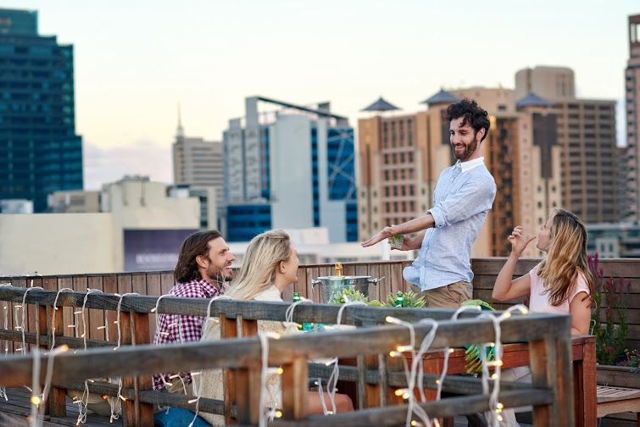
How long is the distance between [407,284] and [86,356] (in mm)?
5273

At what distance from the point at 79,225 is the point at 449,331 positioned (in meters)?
53.4

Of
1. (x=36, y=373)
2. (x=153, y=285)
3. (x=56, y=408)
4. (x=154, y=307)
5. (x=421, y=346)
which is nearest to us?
(x=36, y=373)

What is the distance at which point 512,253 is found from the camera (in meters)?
4.37

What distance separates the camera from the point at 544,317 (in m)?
2.48

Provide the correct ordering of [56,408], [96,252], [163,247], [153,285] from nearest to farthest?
1. [56,408]
2. [153,285]
3. [96,252]
4. [163,247]

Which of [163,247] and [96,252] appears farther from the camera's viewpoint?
[163,247]

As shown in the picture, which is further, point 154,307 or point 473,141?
point 473,141

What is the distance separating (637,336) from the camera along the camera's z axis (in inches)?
227

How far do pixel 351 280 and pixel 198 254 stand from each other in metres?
0.79

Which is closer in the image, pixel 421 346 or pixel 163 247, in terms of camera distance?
pixel 421 346

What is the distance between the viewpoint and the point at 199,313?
3277mm

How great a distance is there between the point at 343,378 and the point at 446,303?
4.83ft

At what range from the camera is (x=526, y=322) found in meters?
2.44

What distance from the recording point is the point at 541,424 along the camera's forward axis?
2.51m

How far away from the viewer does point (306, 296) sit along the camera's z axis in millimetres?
6746

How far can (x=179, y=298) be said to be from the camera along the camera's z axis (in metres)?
3.32

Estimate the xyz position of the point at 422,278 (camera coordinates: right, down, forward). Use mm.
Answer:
(474, 299, 4504)

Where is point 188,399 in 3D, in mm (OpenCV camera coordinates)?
(-449, 636, 3336)

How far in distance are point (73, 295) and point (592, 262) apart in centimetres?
318

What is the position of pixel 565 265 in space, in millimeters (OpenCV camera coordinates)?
(1065, 226, 4227)

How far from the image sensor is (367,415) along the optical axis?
222cm

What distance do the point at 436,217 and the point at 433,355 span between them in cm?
108
